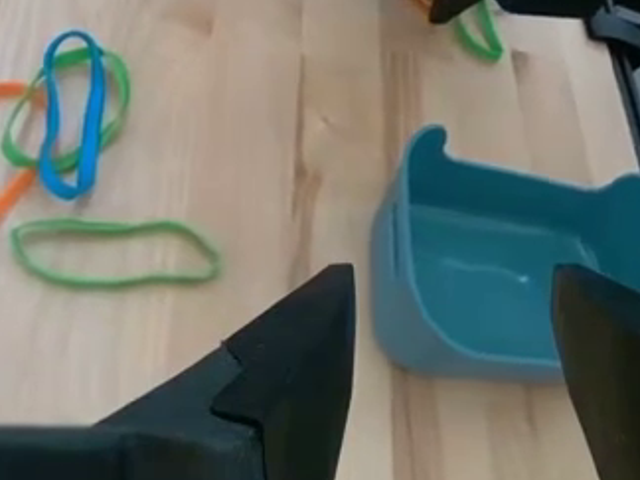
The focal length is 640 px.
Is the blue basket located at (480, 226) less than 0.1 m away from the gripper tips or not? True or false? false
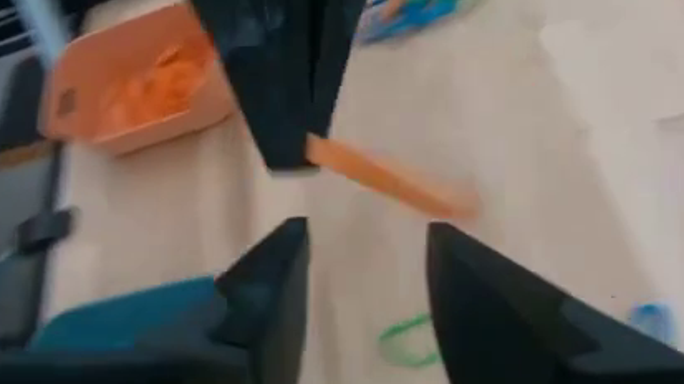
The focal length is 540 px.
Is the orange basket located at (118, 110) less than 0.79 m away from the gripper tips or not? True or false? true
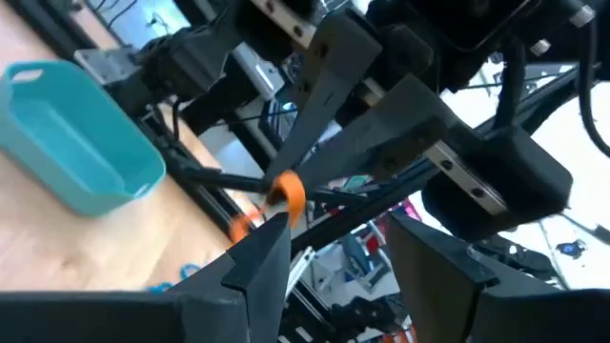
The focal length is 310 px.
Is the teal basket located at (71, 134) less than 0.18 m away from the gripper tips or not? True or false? false
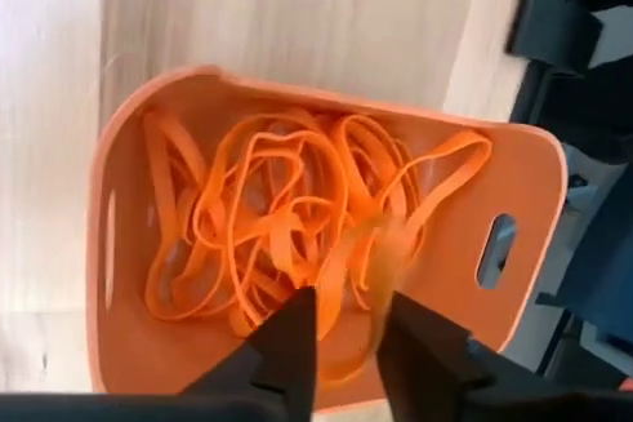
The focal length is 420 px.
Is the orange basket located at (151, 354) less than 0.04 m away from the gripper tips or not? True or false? false
